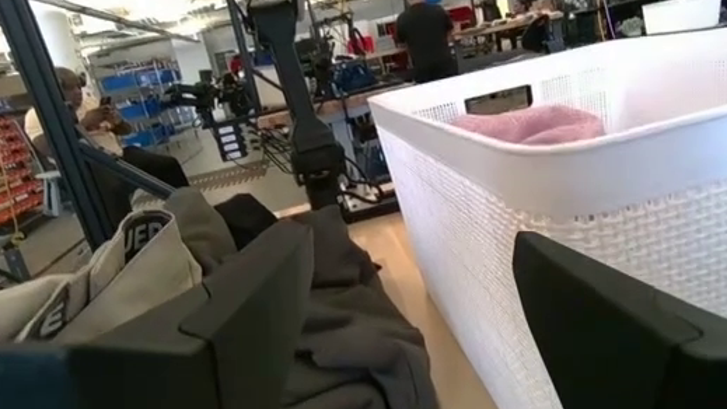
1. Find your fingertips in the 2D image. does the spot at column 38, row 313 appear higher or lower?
Lower.
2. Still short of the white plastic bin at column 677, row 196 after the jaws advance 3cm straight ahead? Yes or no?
Yes.
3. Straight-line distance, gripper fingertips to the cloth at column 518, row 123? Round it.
About 16in.
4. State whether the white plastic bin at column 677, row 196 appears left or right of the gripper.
Right.
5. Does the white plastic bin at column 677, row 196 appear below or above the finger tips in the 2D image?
Above.
